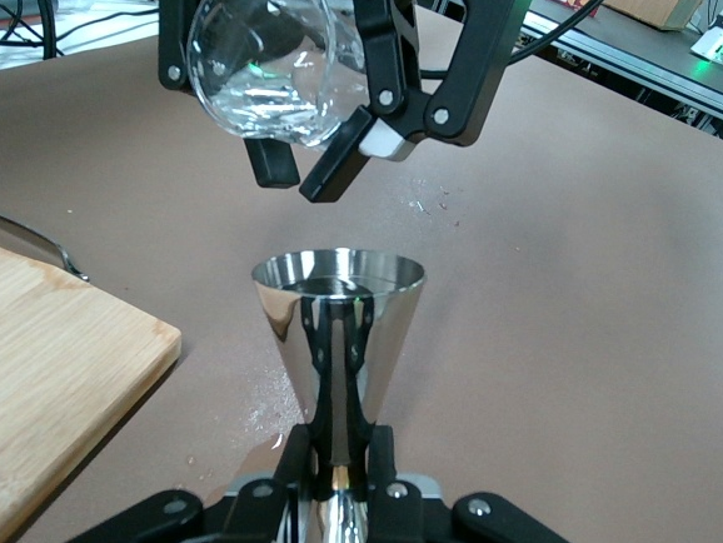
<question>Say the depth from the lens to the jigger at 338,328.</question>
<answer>11.7 cm, roughly.</answer>
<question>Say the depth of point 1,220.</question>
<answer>28.5 cm, roughly.</answer>
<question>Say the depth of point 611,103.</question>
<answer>93.8 cm, roughly.</answer>
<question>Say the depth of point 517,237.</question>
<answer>44.5 cm, roughly.</answer>
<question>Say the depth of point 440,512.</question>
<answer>11.6 cm, roughly.</answer>
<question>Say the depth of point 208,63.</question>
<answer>18.6 cm, roughly.</answer>
